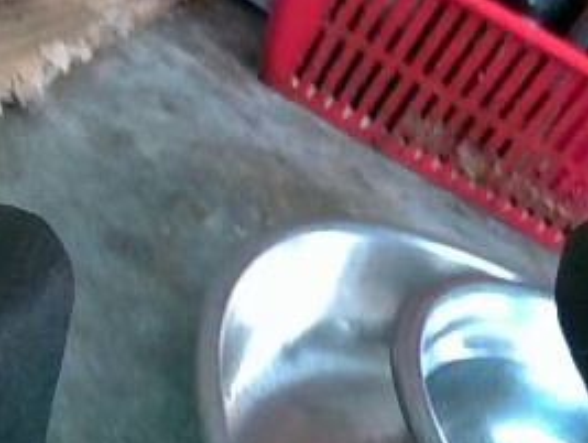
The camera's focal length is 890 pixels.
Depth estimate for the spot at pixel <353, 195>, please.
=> 340 millimeters
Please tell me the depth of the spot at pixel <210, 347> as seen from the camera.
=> 154 millimeters
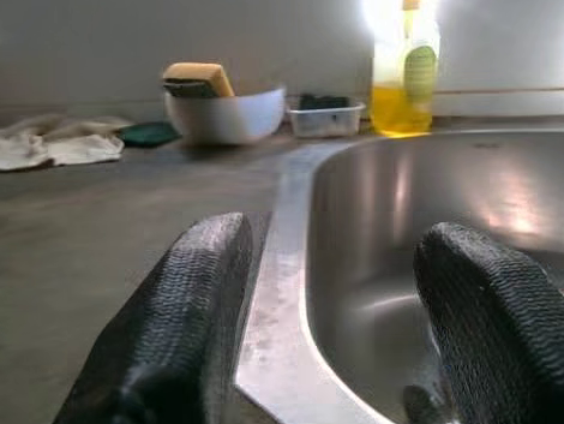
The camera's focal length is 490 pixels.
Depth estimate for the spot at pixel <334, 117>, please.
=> 525 millimeters
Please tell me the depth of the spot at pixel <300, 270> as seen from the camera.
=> 265 millimeters
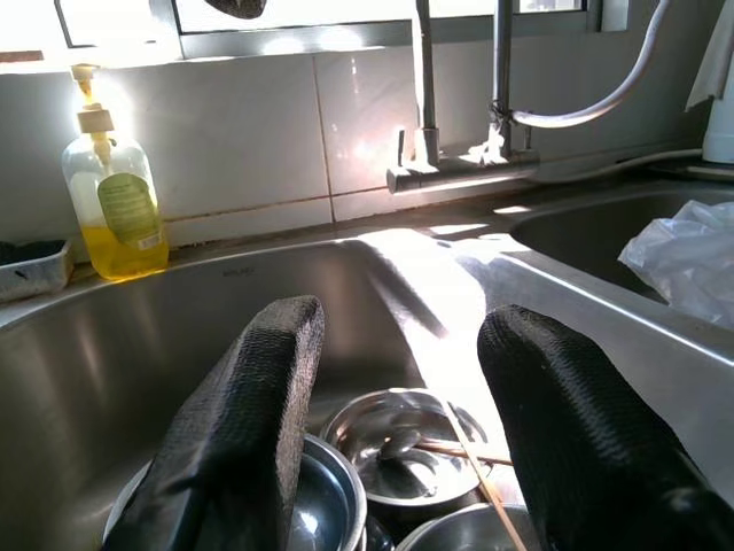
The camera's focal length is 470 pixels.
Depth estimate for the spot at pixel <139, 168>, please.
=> 424 millimeters
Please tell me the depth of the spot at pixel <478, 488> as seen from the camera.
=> 388 millimeters
